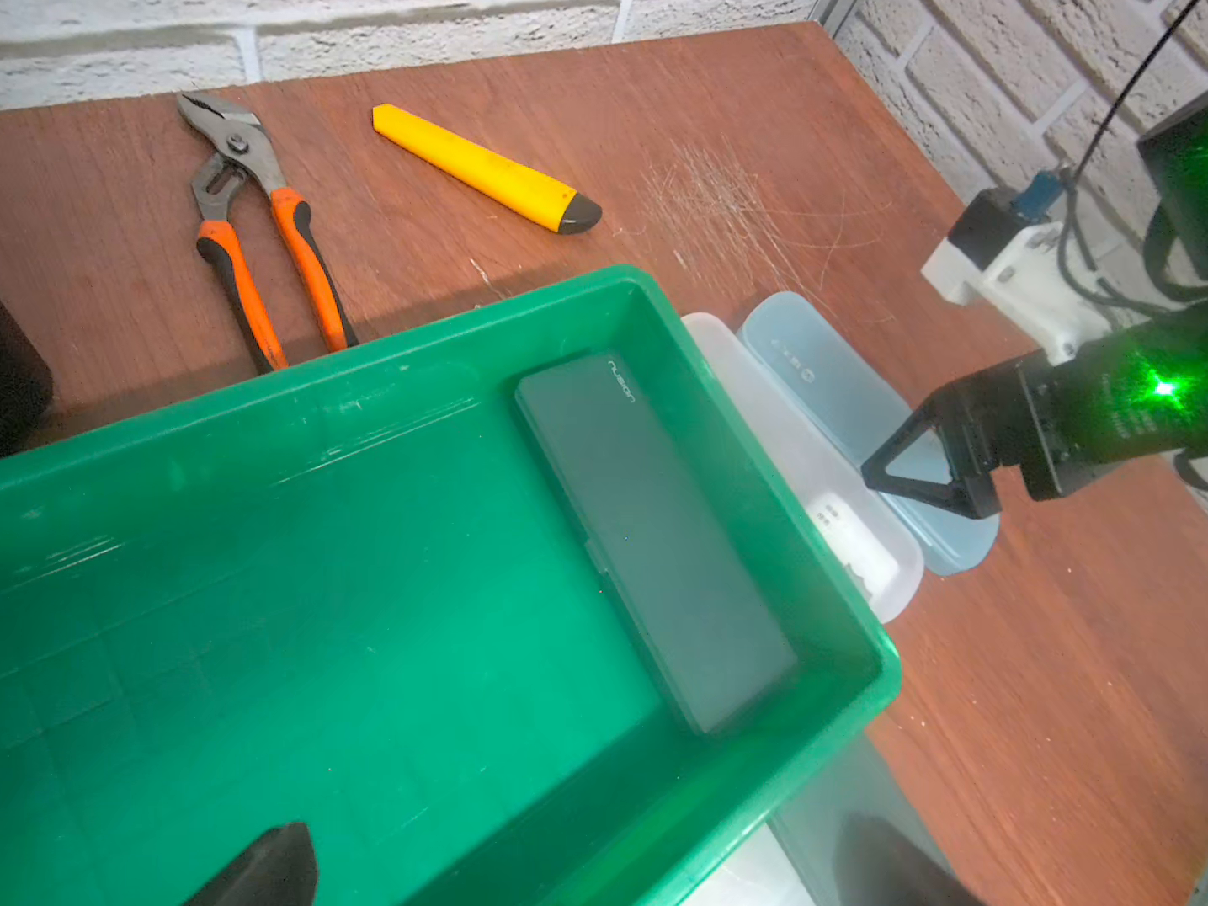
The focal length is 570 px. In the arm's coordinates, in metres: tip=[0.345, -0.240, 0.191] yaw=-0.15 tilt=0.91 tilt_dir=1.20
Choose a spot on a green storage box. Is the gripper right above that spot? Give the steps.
Green storage box: at (252, 612)
Spot straight below the gripper: (475, 806)
Gap right in the picture ≈ -0.103 m
Gap up in the picture ≈ 0.074 m
Picture right, in the arm's axes = (cos(yaw), sin(yaw)) = (cos(-0.15), sin(-0.15)) = (0.989, -0.149)
Picture up, in the arm's axes = (-sin(yaw), cos(yaw)) = (0.149, 0.989)
Move = gap right × picture right + gap up × picture up = -0.103 × (0.989, -0.149) + 0.074 × (0.149, 0.989) = (-0.091, 0.089) m
Target = tip + move = (0.345, -0.240) + (-0.091, 0.089) = (0.254, -0.151) m
Distance to move = √((-0.091)² + 0.089²) = 0.127 m
Lined up (within 0.02 m)? 0.127 ≥ 0.02, so no
